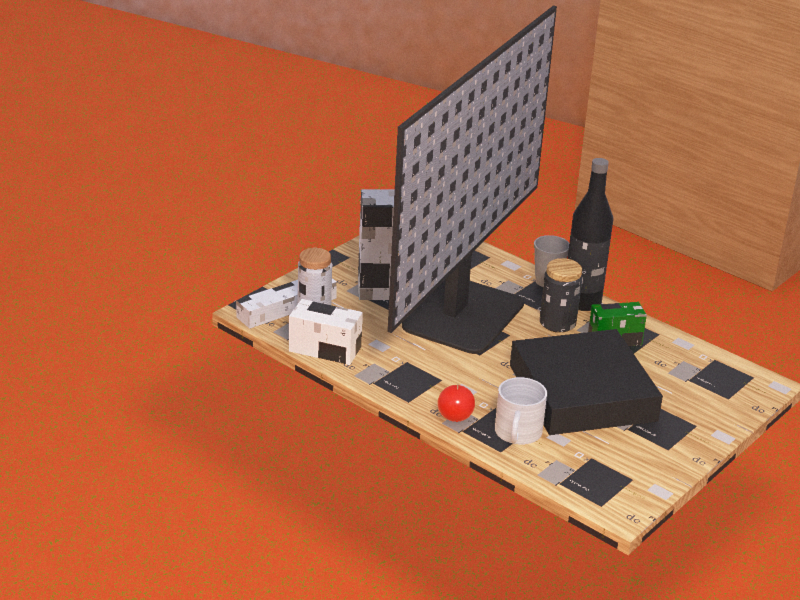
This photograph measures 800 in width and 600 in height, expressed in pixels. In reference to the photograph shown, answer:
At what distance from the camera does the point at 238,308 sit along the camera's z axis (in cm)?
276.2

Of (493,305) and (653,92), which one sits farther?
(653,92)

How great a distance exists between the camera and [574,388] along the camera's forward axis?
2541 mm

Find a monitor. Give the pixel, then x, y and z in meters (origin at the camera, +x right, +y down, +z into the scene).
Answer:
[467, 190], at (0.119, -0.194, 2.636)

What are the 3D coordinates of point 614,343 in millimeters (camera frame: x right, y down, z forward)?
(383, 78, 2665)

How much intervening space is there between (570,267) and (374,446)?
132.2 cm

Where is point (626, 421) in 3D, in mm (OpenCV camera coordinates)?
(387, 207, 2545)

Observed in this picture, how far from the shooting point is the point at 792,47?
4311mm

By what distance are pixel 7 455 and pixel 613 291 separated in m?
1.911

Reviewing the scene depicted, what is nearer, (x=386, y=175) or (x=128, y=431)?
(x=128, y=431)

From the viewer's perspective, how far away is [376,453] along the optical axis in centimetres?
390.3

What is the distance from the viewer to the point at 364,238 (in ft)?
9.118

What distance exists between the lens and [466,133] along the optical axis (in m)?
2.554

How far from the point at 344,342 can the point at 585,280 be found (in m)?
0.495

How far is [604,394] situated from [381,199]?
1.866 ft

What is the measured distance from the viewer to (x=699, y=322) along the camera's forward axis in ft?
14.817

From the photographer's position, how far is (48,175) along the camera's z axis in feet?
16.798

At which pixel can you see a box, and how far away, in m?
[325, 331], 2.644 m

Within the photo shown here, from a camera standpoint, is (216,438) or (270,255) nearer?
(216,438)
